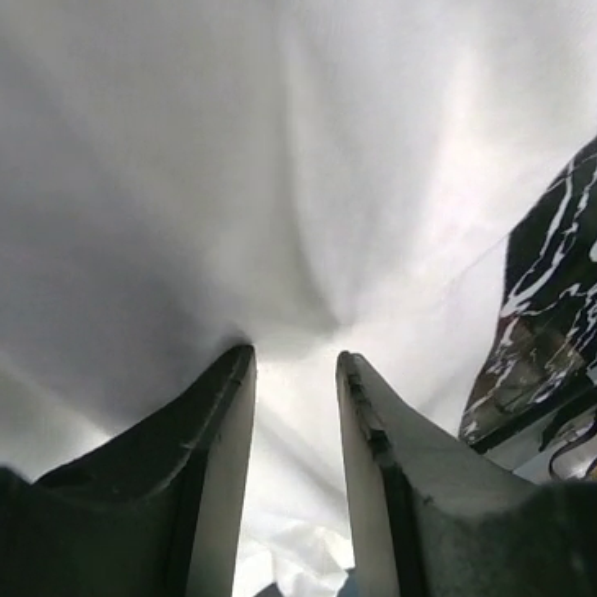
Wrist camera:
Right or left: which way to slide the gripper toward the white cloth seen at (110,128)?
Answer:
Left.
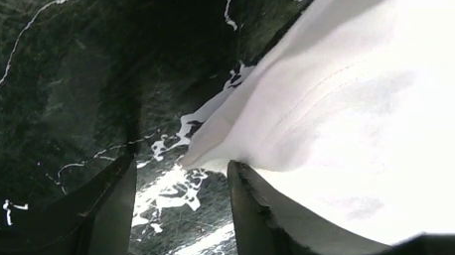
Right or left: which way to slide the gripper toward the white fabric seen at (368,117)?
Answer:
Right.
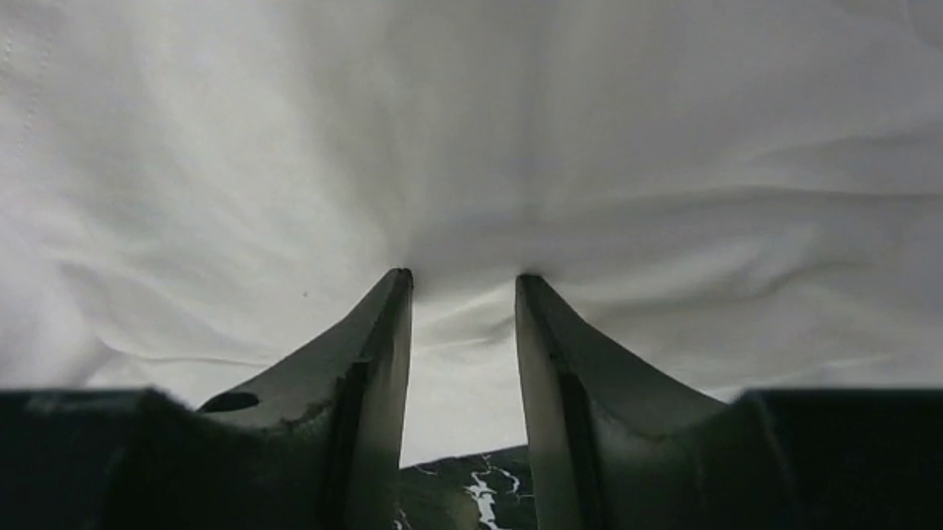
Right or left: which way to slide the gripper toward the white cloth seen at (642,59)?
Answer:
Right.
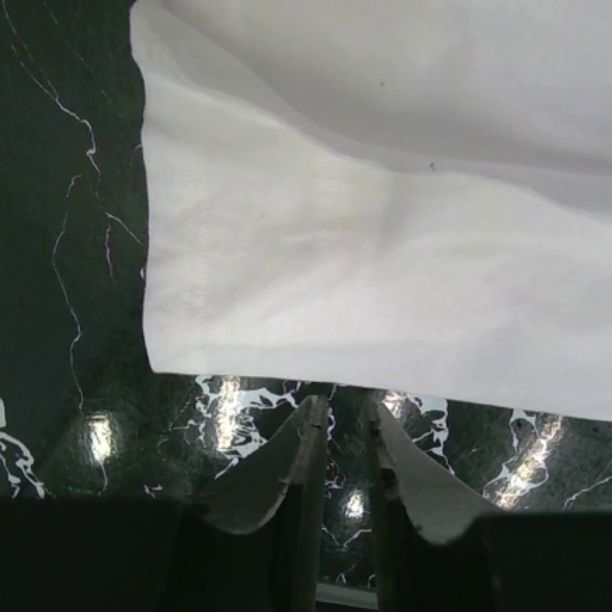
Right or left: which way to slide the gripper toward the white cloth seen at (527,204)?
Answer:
Right.
